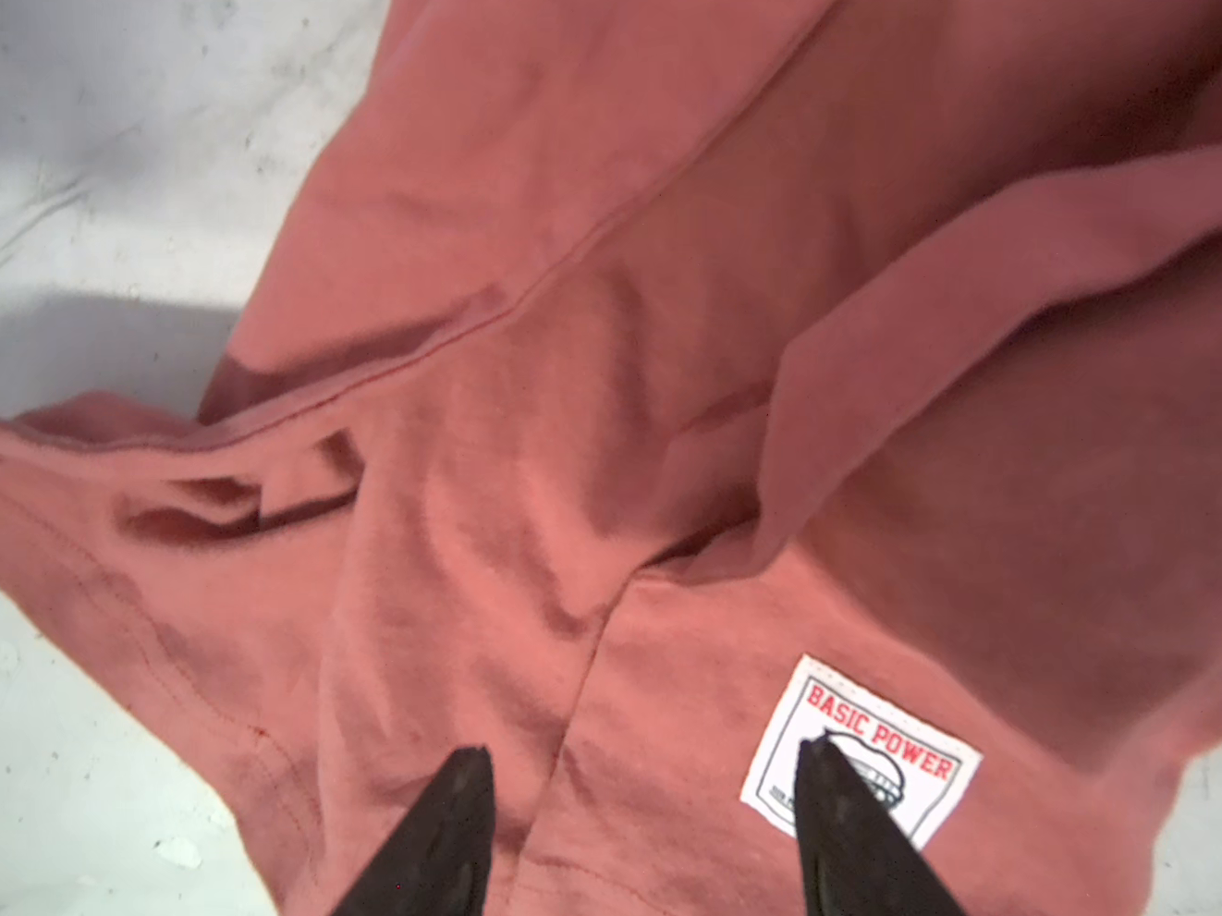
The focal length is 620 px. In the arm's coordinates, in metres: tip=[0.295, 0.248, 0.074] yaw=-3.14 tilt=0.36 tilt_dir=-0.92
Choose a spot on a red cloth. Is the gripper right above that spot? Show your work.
Red cloth: pixel (583, 463)
Spot straight below the gripper: (692, 616)
Gap right in the picture ≈ -0.025 m
Gap up in the picture ≈ 0.035 m
Picture right, in the arm's axes = (cos(yaw), sin(yaw)) = (cos(-3.14), sin(-3.14)) = (-1.000, -0.002)
Picture up, in the arm's axes = (-sin(yaw), cos(yaw)) = (0.002, -1.000)
Move = gap right * picture right + gap up * picture up = -0.025 * (-1.000, -0.002) + 0.035 * (0.002, -1.000) = (0.025, -0.035) m
New position = tip + move = (0.295, 0.248) + (0.025, -0.035) = (0.320, 0.213) m
Length of the move = sqrt(0.025^2 + (-0.035)^2) = 0.043 m
Lined up (within 0.02 m)? 0.043 >= 0.02, so no
